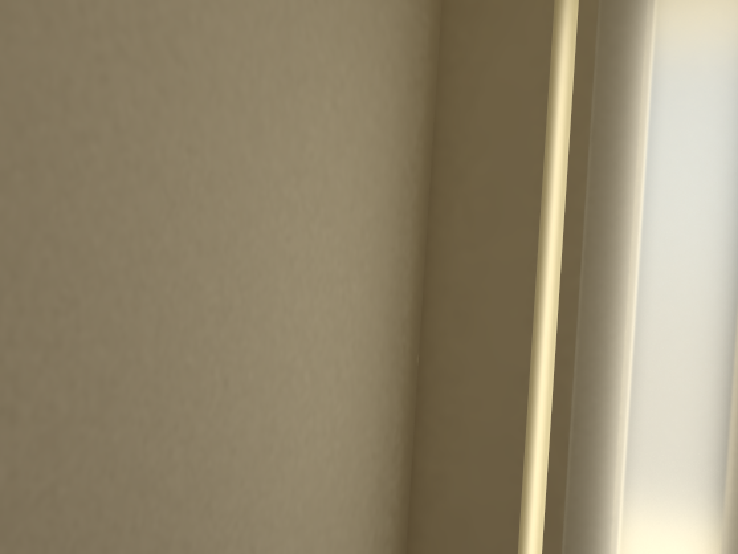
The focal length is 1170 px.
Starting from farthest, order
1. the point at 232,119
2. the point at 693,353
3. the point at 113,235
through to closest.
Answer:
the point at 693,353, the point at 232,119, the point at 113,235

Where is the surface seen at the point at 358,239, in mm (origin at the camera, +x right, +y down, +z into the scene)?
(-30, -101, 3180)

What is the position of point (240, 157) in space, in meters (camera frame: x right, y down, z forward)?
(-0.29, -0.27, 2.69)

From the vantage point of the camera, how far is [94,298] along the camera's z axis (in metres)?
2.27

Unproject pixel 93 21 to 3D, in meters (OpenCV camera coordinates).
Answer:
(-0.53, -0.49, 2.24)

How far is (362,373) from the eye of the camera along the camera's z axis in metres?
3.23

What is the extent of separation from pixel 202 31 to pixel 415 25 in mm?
1021

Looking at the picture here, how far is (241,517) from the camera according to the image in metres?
2.74

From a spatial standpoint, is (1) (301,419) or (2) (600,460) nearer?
(1) (301,419)

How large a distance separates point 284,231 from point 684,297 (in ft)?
3.55

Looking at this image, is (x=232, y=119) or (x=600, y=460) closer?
(x=232, y=119)

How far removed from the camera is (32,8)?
2.10 meters

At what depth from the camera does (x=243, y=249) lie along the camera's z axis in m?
2.71

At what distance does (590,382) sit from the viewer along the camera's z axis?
325 centimetres

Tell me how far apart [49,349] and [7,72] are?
0.51 m

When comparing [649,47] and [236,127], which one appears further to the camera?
[649,47]

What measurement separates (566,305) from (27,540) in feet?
5.67

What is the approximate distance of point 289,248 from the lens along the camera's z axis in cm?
288

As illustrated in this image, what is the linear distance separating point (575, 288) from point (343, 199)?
27.9 inches

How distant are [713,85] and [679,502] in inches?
42.8

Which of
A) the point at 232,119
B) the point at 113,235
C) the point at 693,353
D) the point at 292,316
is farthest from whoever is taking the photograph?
the point at 693,353

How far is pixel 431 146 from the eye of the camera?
3.54 m

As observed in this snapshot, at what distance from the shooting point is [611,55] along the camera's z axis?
10.8ft
